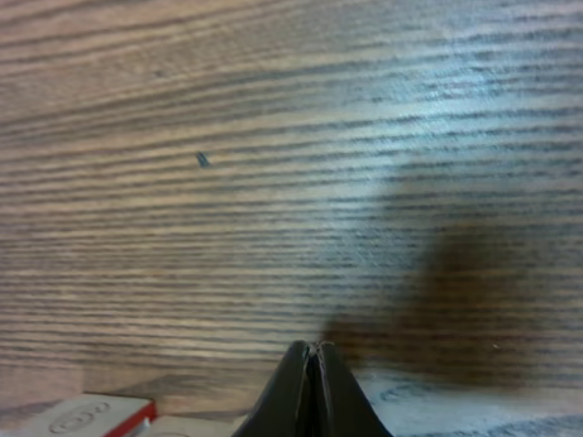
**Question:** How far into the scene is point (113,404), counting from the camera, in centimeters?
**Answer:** Maybe 13.4 cm.

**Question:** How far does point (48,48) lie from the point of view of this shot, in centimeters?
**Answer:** Estimated at 14.5 cm.

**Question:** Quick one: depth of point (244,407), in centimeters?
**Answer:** 12.7 cm or so.

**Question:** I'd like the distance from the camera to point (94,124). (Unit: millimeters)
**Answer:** Roughly 140 mm.

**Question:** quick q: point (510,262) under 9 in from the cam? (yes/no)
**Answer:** yes

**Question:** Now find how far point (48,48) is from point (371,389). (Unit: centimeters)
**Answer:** My estimate is 15.4 cm.

